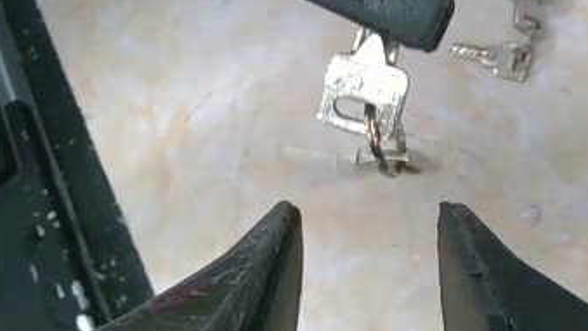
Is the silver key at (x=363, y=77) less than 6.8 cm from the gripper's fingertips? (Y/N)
Y
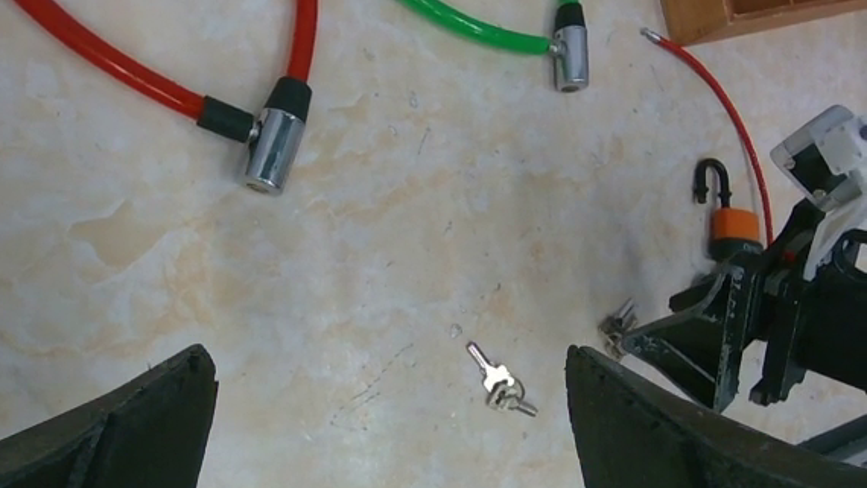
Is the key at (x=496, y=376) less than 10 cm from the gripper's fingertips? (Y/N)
N
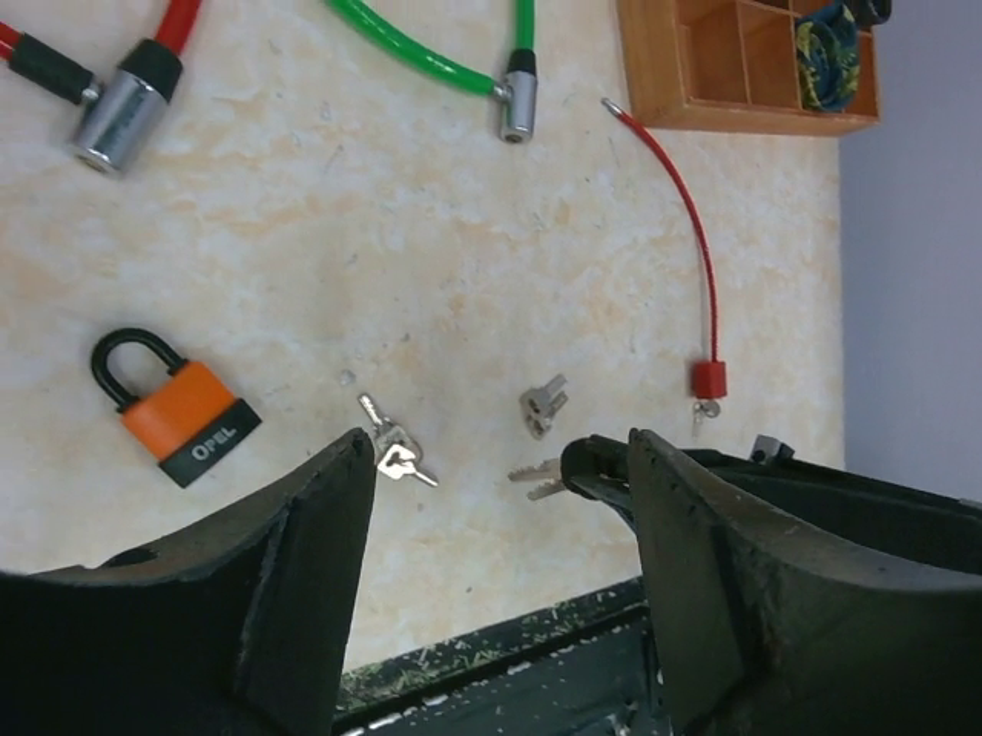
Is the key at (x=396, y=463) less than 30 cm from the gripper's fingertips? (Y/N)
Y
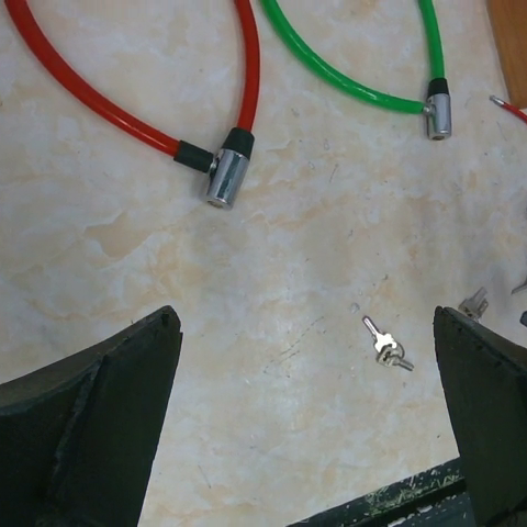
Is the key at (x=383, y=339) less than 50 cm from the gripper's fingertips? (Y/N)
Y
